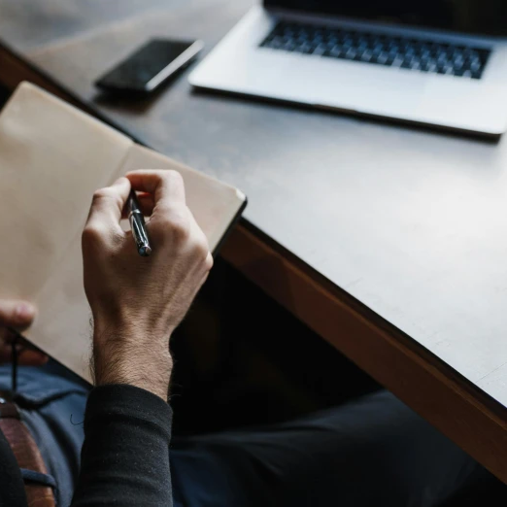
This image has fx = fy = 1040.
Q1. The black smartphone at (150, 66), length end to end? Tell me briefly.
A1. Probably 13.2 centimetres.

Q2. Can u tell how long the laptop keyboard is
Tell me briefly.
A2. Best guess, 24.8 centimetres.

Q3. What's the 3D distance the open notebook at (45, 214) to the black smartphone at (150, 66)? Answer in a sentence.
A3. It comes to 25.8 centimetres.

